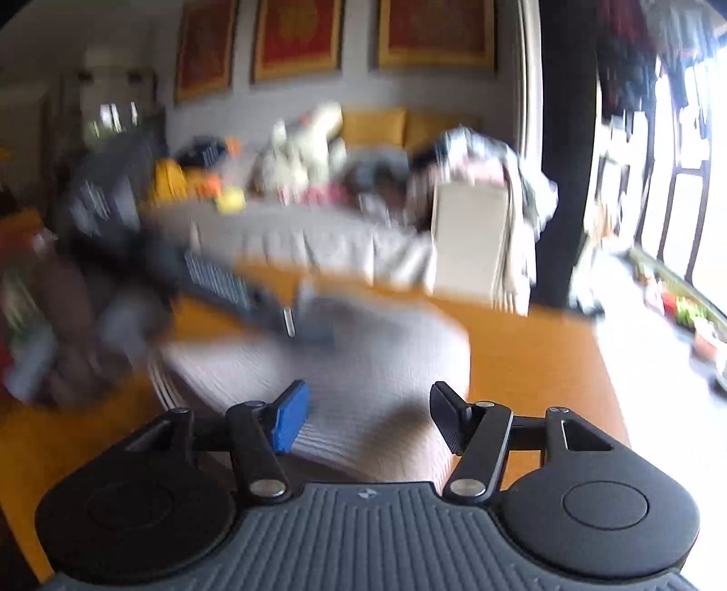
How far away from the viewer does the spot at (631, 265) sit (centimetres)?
278 centimetres
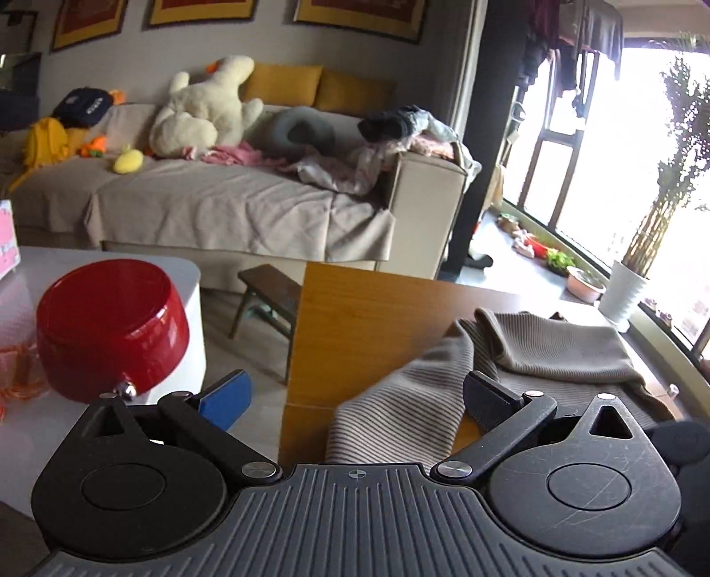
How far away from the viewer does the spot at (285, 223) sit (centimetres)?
101 centimetres
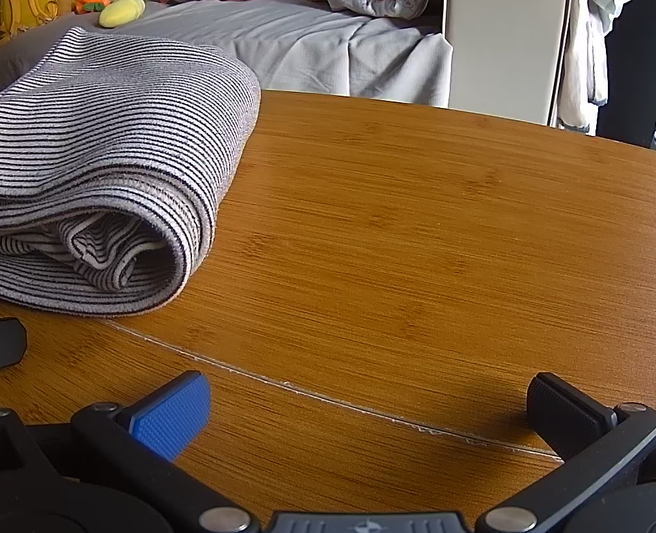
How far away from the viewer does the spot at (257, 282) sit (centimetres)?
20 centimetres
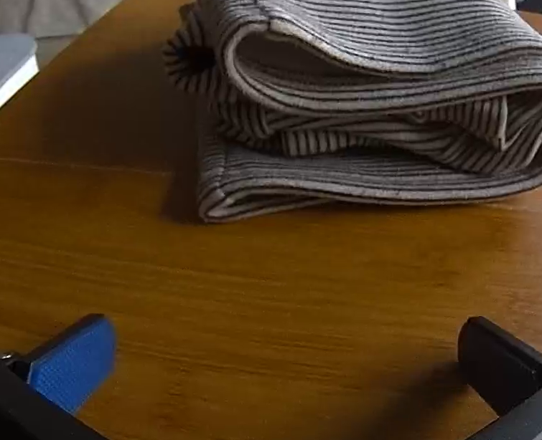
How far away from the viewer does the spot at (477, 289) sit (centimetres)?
17 centimetres
